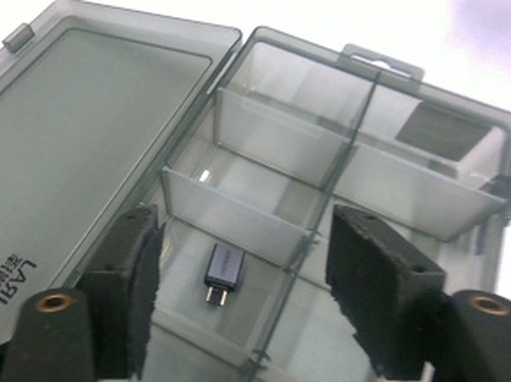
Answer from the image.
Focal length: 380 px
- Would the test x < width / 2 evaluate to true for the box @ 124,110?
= yes
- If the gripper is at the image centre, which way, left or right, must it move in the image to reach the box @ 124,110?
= left
